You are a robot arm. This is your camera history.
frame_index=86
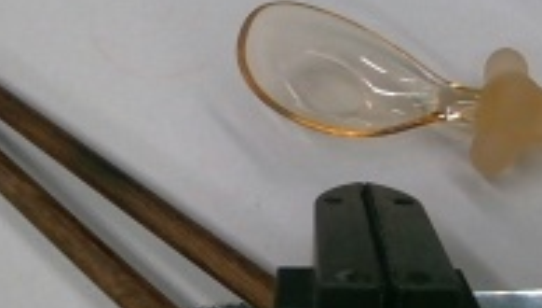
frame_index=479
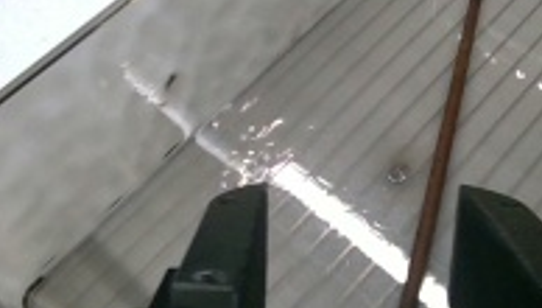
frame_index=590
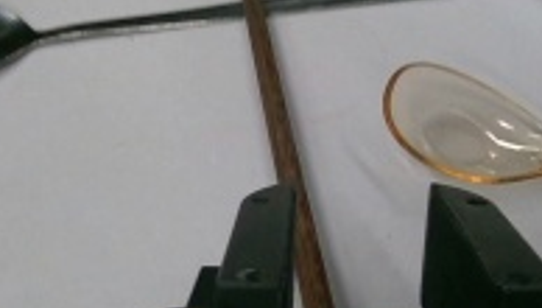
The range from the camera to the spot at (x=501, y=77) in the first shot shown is 12 centimeters.
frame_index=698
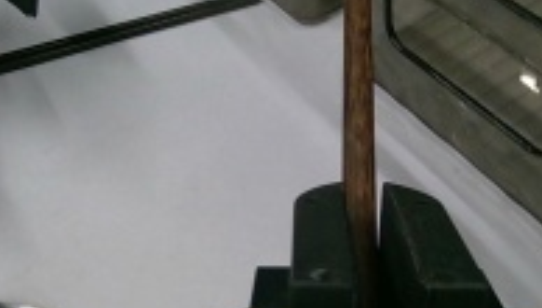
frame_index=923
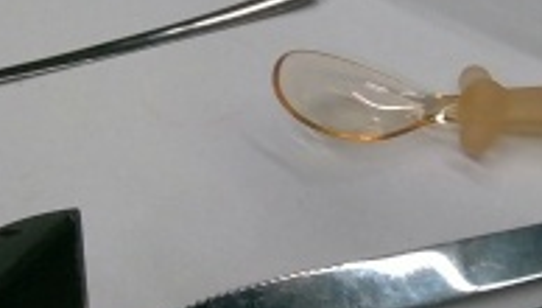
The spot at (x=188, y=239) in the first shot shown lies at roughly 12 centimeters from the camera.
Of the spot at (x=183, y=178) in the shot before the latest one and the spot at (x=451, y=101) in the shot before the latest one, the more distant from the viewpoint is the spot at (x=183, y=178) in the shot before the latest one.
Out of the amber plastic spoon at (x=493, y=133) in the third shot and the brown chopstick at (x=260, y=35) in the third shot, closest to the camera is the amber plastic spoon.
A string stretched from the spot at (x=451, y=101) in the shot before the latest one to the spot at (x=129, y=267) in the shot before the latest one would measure 13 centimeters.
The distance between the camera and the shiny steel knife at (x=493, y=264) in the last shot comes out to 13 centimeters.
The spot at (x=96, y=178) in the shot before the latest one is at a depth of 26 centimeters.
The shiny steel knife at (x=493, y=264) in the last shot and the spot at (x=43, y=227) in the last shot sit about 10 centimeters from each other.
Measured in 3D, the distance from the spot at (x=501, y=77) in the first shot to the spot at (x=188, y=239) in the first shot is 7 centimeters.
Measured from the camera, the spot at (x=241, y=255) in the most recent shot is 15 centimeters away.
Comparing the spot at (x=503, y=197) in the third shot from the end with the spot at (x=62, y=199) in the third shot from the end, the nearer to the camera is the spot at (x=503, y=197) in the third shot from the end.
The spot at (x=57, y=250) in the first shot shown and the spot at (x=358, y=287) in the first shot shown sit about 8 centimeters from each other.
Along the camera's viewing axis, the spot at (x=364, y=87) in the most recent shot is 18 centimeters out.
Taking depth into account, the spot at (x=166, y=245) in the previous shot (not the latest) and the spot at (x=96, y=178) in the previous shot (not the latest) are 5 centimeters apart.
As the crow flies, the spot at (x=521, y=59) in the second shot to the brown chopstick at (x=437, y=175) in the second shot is 6 centimeters.
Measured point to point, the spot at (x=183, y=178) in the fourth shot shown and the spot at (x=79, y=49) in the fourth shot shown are 11 centimeters apart.
